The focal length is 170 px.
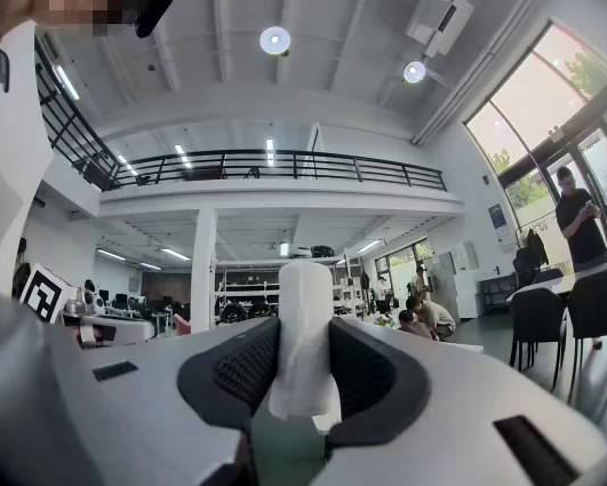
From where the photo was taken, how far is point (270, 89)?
357.0 cm

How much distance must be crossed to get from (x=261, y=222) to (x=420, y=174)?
3934 mm

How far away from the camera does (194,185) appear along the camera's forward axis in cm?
240.0

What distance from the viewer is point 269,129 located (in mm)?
5095

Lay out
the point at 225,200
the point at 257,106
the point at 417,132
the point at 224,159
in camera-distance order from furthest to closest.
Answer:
the point at 417,132 > the point at 257,106 > the point at 224,159 > the point at 225,200

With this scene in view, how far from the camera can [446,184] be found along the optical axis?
11.673 ft

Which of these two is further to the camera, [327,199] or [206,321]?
[327,199]

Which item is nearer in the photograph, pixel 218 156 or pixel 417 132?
pixel 218 156

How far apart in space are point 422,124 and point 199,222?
6.019 metres

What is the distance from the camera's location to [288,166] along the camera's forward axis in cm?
300.8

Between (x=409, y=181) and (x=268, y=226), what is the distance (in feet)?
11.266

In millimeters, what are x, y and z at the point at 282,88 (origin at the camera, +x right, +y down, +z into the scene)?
(-579, -4120, 3639)

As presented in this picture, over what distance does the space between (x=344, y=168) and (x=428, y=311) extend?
9.675 ft

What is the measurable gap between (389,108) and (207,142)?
6.204 meters

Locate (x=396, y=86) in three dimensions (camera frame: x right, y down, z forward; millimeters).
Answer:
(2466, -4168, 3244)

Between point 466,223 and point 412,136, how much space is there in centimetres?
288.7

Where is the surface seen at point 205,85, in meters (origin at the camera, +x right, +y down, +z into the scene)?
(-2.733, -4.264, 3.296)

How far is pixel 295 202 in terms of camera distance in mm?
2619

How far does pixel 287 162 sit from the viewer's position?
3.218 m

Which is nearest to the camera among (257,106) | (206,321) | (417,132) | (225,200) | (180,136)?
(206,321)

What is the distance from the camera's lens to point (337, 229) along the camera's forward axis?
426.2 cm

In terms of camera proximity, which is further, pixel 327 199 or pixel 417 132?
pixel 417 132

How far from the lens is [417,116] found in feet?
12.467
